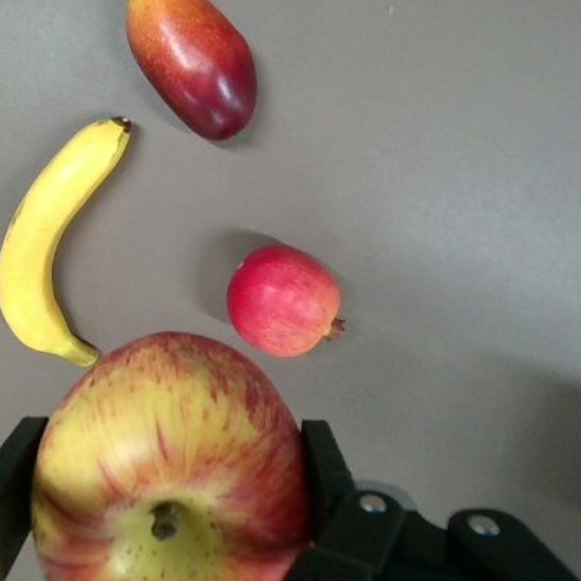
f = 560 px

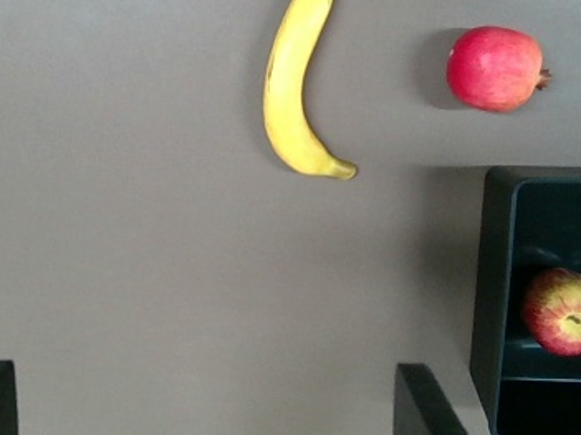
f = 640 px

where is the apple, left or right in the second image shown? right
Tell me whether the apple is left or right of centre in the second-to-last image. left
